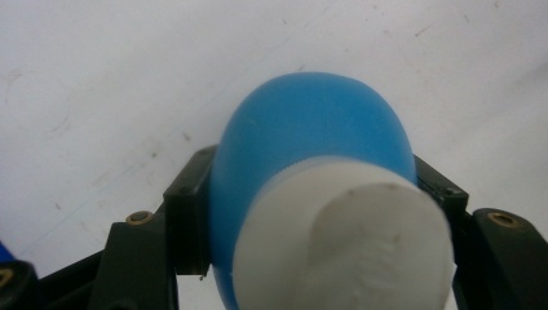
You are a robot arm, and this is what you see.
distance camera to the spot at <365, 30>:
234 millimeters.
the spot at <71, 44> camera distance:
224 millimeters.
d(the spot at <124, 206>, the spot at <191, 118>):
96 millimeters.
